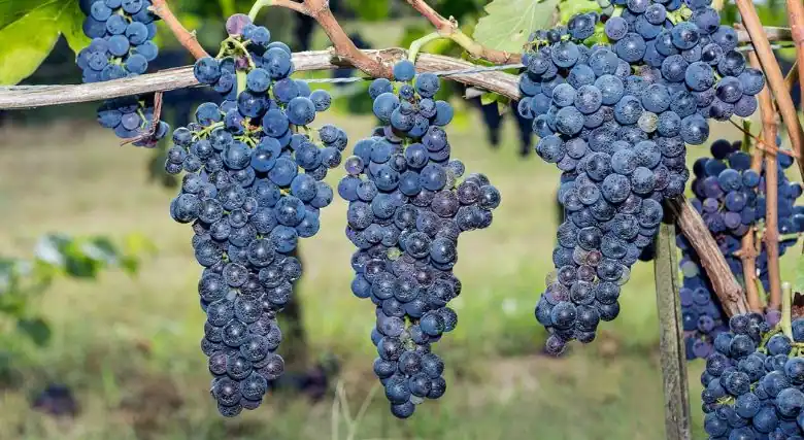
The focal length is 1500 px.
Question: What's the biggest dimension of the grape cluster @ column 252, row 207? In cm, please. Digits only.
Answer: 21.5

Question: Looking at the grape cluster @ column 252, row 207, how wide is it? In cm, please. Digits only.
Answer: 8.4

